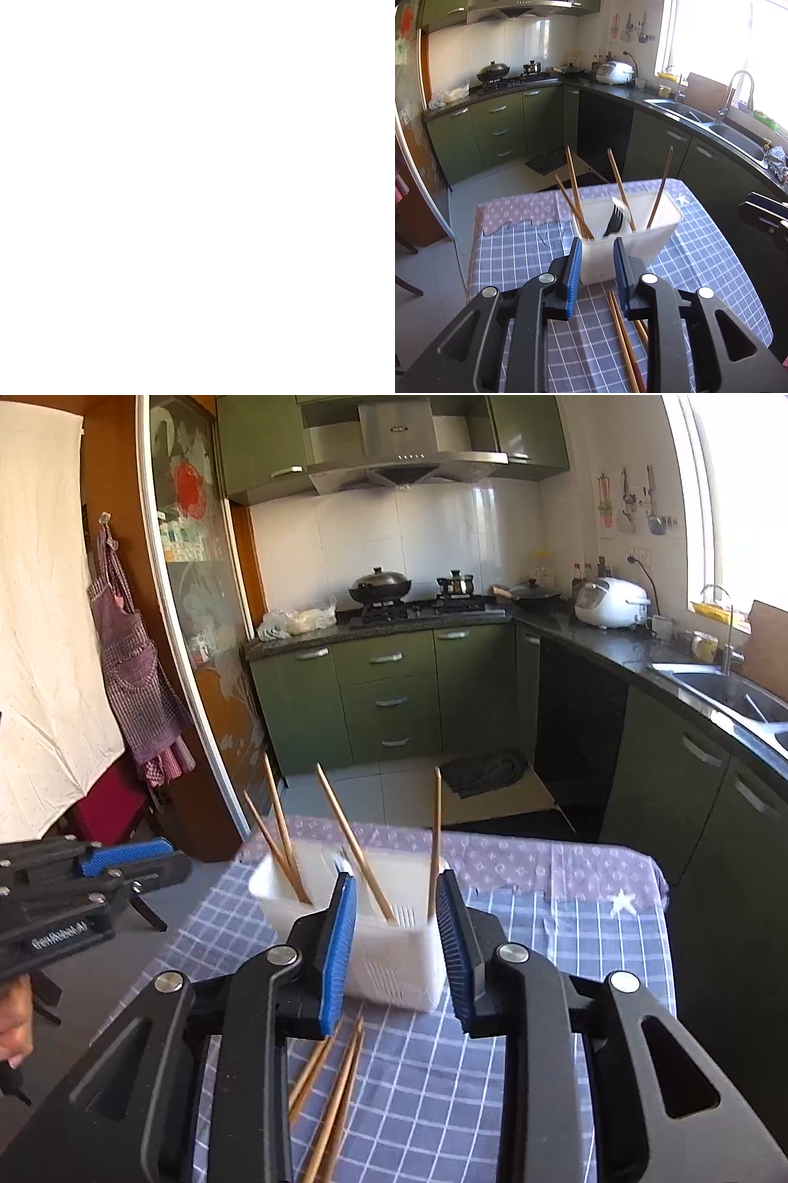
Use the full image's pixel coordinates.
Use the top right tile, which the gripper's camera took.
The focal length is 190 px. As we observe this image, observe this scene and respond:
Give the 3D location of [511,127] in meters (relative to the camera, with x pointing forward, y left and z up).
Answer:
(1.499, 0.726, 0.626)

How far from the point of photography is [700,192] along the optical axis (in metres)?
0.853

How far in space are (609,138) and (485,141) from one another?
1086mm

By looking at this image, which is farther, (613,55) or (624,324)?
(613,55)

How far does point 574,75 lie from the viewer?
1.613m

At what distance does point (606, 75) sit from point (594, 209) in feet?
4.925

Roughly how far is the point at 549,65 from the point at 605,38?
710mm

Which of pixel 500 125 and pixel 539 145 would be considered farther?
pixel 539 145

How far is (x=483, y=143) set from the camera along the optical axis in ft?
4.617

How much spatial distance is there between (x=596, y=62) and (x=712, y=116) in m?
1.281

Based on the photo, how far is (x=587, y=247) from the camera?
8.38 inches

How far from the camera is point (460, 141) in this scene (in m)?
1.253

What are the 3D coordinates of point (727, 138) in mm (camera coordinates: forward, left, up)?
(873, -829, 358)

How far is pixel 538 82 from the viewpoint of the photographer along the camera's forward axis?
1.370 meters

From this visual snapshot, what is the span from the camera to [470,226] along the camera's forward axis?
3.982ft

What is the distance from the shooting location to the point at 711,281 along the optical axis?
12.10 inches

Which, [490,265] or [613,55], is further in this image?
[613,55]
